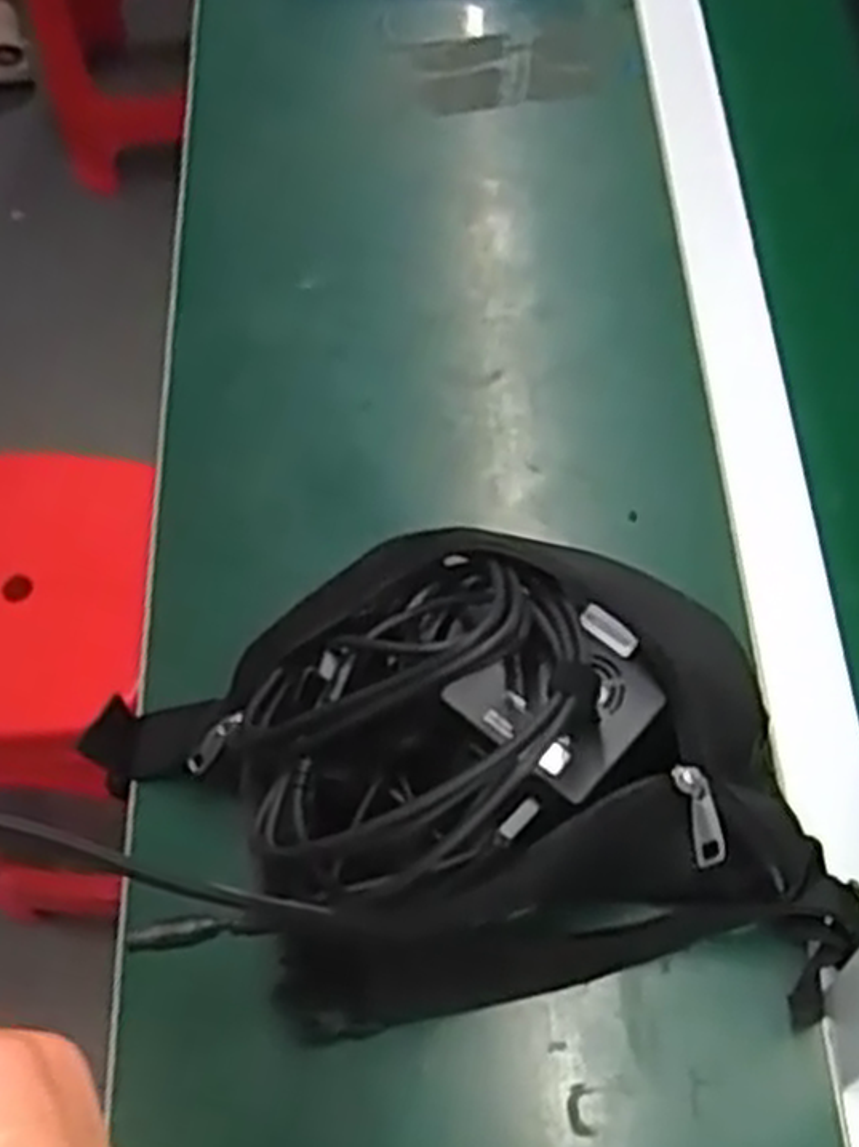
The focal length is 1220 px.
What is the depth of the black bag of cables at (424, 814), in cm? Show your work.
Edge pixels: (128, 938), (858, 928)
Actual size ≈ 30.1 cm
Size in pixels = √((858 − 128)² + (938 − 928)²) = 730 px
Distance = focal length × actual size ÷ size in pixels = 1220 × 30.1 ÷ 730 = 50.3 cm
